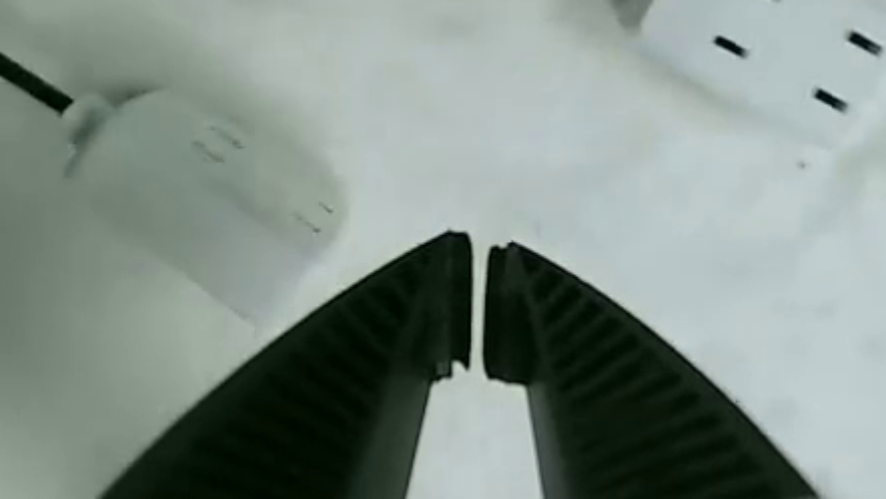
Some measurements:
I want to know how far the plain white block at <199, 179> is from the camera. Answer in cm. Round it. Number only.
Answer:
17
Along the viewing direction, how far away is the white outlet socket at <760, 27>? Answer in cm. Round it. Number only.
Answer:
17
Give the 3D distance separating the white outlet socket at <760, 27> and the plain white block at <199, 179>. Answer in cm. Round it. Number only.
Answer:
11
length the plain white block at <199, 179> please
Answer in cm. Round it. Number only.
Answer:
5
